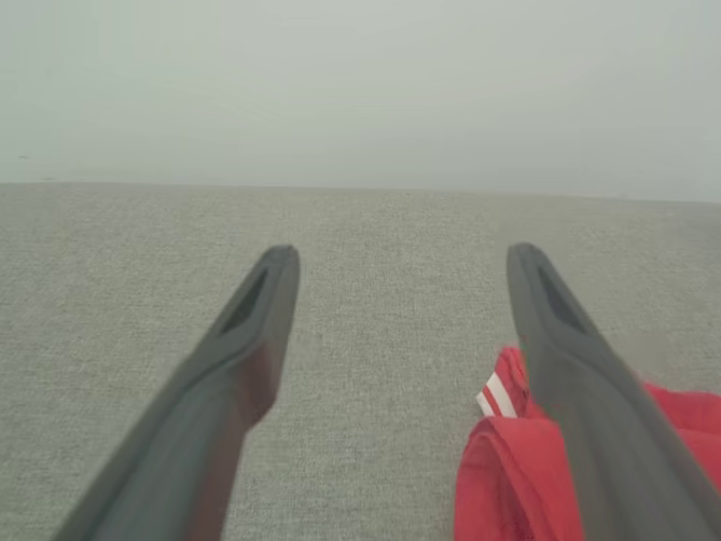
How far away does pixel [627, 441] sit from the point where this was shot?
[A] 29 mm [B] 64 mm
B
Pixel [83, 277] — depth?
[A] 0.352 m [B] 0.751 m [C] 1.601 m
A
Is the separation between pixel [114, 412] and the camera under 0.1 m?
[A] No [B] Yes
A
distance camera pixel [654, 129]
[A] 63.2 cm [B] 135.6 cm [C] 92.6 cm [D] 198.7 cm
A
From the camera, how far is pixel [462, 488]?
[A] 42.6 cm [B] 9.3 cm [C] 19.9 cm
C
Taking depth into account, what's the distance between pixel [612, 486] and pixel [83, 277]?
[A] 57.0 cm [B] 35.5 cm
B
